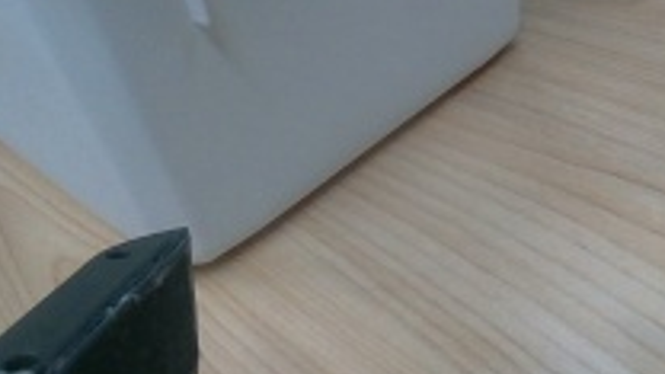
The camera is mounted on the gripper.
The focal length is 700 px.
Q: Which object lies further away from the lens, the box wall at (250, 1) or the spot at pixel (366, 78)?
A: the spot at pixel (366, 78)
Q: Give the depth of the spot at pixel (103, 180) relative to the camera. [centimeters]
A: 18.8 cm
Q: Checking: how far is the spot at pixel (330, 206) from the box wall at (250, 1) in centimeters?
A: 6.6 cm
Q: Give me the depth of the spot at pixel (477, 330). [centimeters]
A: 16.1 cm
